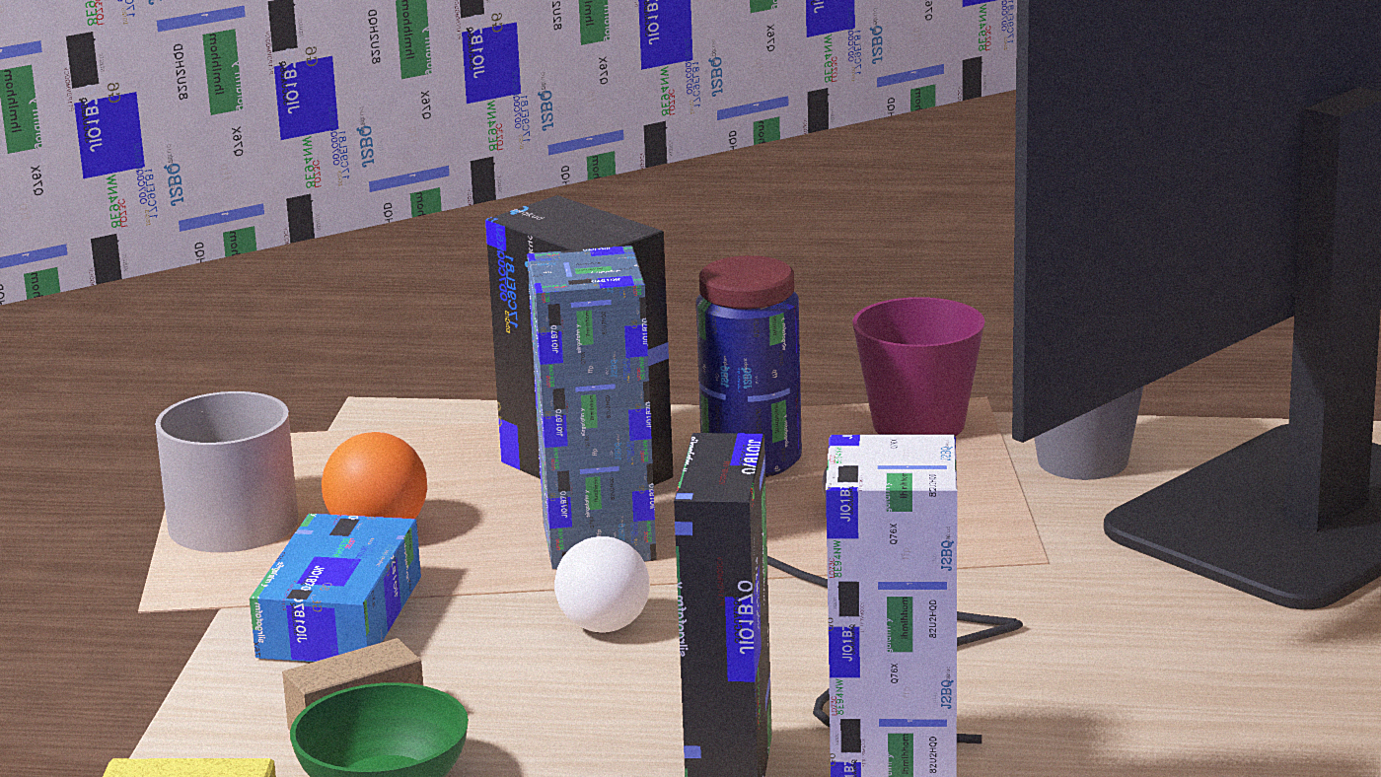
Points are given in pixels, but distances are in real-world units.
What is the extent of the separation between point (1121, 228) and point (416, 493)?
49.3cm

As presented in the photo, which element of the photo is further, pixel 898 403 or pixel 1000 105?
pixel 1000 105

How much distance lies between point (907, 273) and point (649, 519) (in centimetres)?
266.1

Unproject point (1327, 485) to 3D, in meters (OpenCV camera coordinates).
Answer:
(0.394, 0.060, 1.806)

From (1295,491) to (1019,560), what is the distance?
0.584ft

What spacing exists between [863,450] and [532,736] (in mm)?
283

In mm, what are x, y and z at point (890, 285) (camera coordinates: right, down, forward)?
(301, -155, 4395)

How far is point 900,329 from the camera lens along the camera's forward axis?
2.015 meters

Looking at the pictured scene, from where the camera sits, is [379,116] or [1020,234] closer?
[1020,234]

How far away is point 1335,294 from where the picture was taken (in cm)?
175.4

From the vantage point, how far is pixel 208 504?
6.050ft

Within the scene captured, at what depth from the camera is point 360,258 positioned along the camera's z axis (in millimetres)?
4576

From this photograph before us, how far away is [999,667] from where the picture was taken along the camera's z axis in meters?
1.688

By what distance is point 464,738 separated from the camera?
156.6 cm

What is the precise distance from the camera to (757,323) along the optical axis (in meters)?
1.883

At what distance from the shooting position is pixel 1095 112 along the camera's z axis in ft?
5.201

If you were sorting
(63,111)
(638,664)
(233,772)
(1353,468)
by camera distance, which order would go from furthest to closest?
(63,111) > (1353,468) > (638,664) > (233,772)
